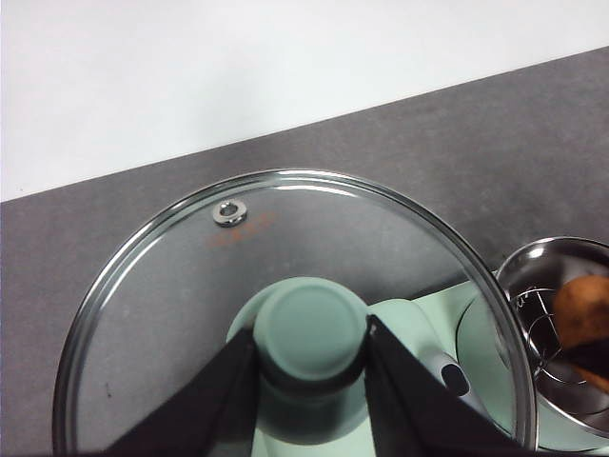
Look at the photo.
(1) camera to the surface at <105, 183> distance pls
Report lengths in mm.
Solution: around 570 mm
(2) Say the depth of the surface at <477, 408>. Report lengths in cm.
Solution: around 31.2 cm
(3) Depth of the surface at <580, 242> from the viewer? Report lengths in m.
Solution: around 0.365 m
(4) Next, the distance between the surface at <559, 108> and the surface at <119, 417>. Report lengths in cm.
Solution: around 71.0 cm
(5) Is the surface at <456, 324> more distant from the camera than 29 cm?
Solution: yes
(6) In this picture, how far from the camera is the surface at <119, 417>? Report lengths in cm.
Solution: around 14.0 cm
